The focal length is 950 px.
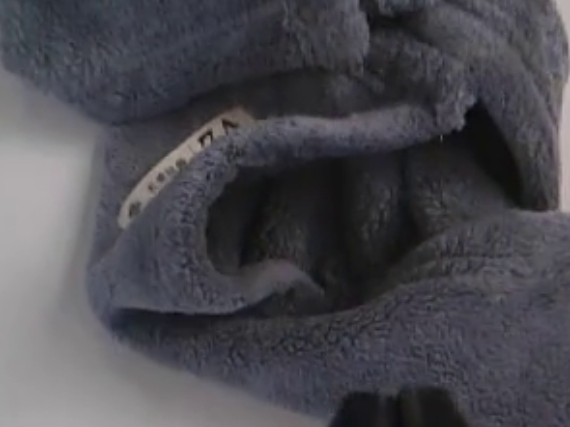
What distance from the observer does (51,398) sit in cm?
34.7

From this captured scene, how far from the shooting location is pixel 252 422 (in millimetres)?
336

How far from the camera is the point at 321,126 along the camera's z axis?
287mm

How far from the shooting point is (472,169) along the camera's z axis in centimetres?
31.0

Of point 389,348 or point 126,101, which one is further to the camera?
point 126,101

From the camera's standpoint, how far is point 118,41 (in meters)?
0.344

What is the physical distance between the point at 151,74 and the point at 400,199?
3.98 inches

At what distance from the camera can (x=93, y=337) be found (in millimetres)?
351

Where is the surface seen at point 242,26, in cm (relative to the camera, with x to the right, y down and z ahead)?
(-1.4, -6.3, 32.5)

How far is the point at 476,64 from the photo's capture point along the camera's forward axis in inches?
11.44

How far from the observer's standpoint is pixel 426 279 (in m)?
0.281

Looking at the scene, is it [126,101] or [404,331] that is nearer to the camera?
[404,331]

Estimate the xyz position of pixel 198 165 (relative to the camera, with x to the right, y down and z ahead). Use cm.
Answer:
(-2.6, -1.4, 28.9)

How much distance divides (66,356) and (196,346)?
63mm

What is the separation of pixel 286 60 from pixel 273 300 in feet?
0.260

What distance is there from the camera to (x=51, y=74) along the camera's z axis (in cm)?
35.1

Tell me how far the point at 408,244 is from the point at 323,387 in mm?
55

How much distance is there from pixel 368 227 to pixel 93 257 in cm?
10.0

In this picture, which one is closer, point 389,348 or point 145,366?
point 389,348

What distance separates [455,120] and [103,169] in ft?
0.454

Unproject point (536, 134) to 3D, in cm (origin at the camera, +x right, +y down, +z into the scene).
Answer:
(8.0, -2.5, 29.7)
